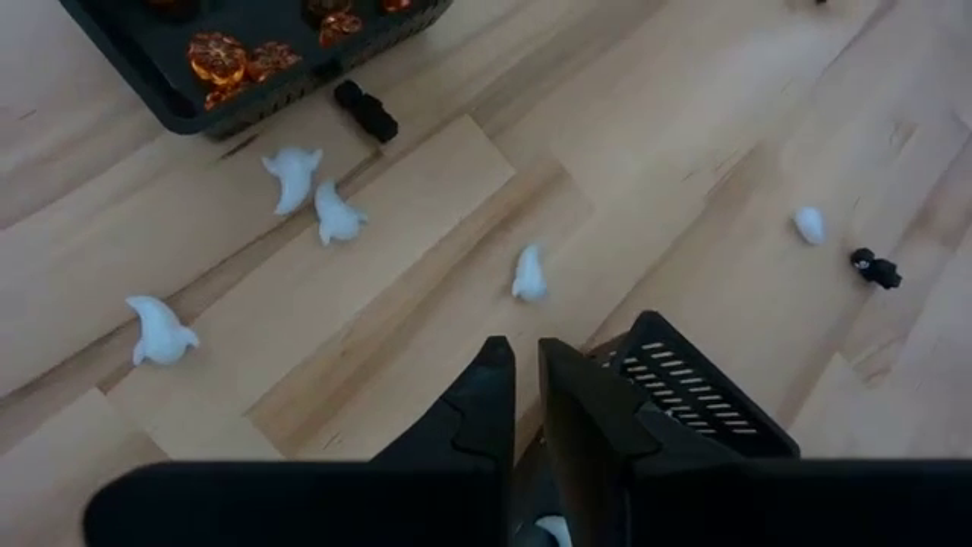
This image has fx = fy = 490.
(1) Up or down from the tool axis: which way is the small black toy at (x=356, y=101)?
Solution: up
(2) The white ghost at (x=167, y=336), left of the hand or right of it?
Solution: left
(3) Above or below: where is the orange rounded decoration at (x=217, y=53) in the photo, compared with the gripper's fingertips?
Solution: above
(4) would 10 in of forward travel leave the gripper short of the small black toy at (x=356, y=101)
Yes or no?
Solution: no
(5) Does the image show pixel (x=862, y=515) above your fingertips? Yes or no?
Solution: no
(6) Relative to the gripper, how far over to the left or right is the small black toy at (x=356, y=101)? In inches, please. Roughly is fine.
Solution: left 3 in
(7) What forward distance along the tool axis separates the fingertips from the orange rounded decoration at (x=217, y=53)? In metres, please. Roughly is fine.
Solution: around 0.14 m
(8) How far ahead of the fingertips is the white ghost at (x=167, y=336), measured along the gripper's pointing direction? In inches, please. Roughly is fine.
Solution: around 3 in
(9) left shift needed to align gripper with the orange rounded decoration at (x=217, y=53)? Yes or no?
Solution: yes
